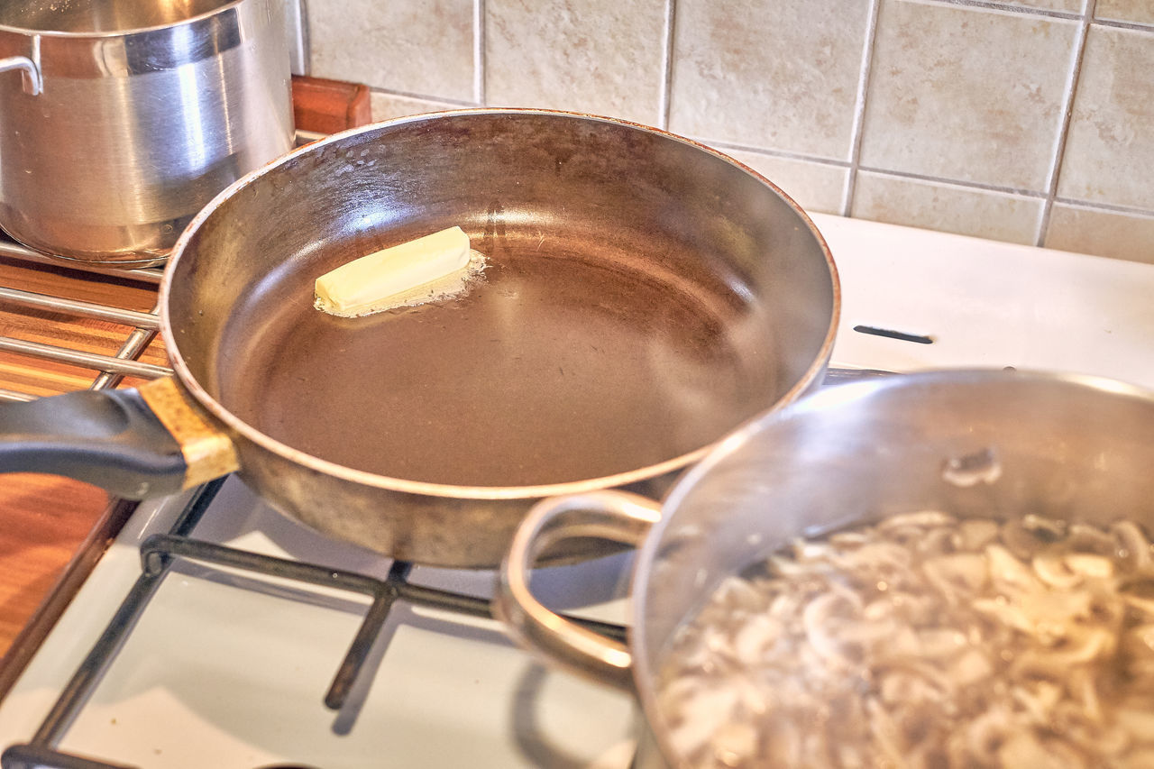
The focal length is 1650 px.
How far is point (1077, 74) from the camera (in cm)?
80.6
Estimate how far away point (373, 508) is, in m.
0.615
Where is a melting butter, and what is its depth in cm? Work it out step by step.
Position in the image: (398, 275)
Opposite edges: (314, 301), (477, 251)
Size in the image = sqrt((477 - 314)**2 + (301 - 251)**2) = 170 px
Physical size ~ 8.1 cm
Distance = focal length * physical size / size in the image = 1650 * 8.1 / 170 = 78.6 cm
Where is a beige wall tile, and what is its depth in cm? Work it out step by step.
Position in the image: (947, 208)
Opposite edges: (856, 194), (1038, 222)
Size in the image = sqrt((1038 - 856)**2 + (222 - 194)**2) = 184 px
Physical size ~ 9.7 cm
Distance = focal length * physical size / size in the image = 1650 * 9.7 / 184 = 87.0 cm
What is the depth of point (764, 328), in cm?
76.7
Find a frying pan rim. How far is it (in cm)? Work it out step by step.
Position in the image: (435, 486)
Opposite edges: (163, 338), (837, 324)
Size in the image = sqrt((837 - 163)**2 + (338 - 324)**2) = 674 px
Physical size ~ 25.4 cm
Distance = focal length * physical size / size in the image = 1650 * 25.4 / 674 = 62.2 cm
